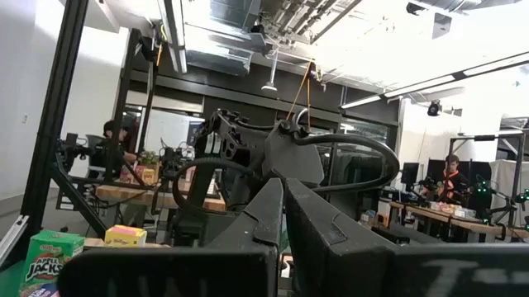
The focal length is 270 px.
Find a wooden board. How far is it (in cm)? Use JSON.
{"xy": [480, 228], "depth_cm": 284.1}
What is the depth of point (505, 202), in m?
3.08
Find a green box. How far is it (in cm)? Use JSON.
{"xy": [54, 246], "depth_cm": 48.3}
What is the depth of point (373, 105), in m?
5.43
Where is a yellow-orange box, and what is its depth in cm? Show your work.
Location: (124, 236)
Opposite edges: (105, 236), (145, 236)
Span in the image = 145 - 105 = 40 px
Actual span ≈ 8.4 cm
Depth = focal length * actual span / span in the image = 270 * 8.4 / 40 = 56.7 cm
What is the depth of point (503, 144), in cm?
366.9
